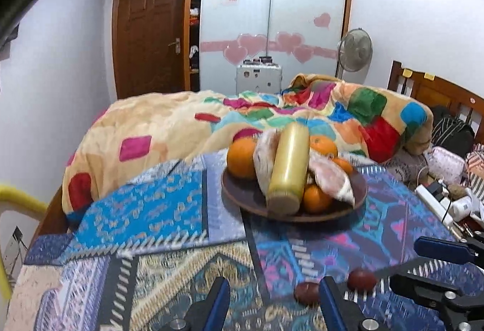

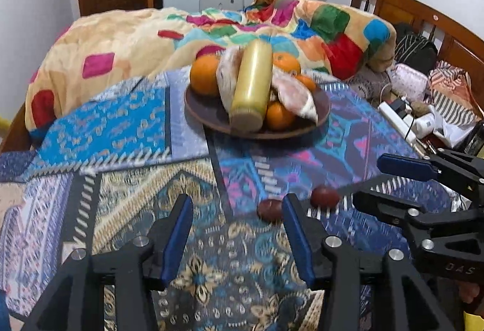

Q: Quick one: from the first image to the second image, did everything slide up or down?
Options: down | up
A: up
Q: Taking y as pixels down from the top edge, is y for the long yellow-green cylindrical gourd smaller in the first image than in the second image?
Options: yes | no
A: no
